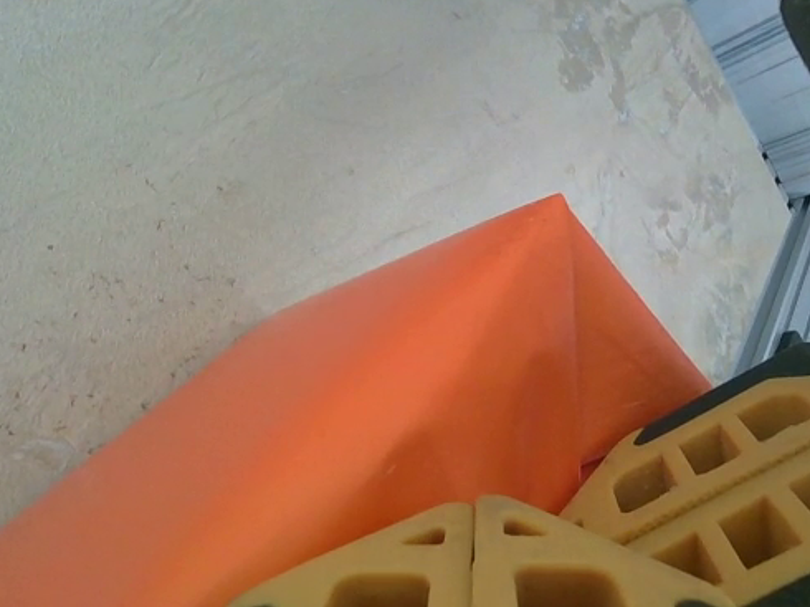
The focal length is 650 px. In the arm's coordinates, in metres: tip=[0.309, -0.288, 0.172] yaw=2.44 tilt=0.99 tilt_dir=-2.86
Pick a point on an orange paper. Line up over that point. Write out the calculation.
Orange paper: pixel (485, 363)
Spot straight below the gripper: (157, 510)
Error right in the picture ≈ 0.007 m
Error up in the picture ≈ 0.026 m
Picture right, in the arm's axes = (cos(yaw), sin(yaw)) = (cos(2.44), sin(2.44)) = (-0.764, 0.645)
Picture up, in the arm's axes = (-sin(yaw), cos(yaw)) = (-0.645, -0.764)
Move = error right × picture right + error up × picture up = 0.007 × (-0.764, 0.645) + 0.026 × (-0.645, -0.764) = (-0.022, -0.015) m
New position = tip + move = (0.309, -0.288) + (-0.022, -0.015) = (0.287, -0.303) m
Length of the move = √((-0.022)² + (-0.015)²) = 0.027 m
Lined up before the move (within 0.02 m)? 0.027 ≥ 0.02, so no
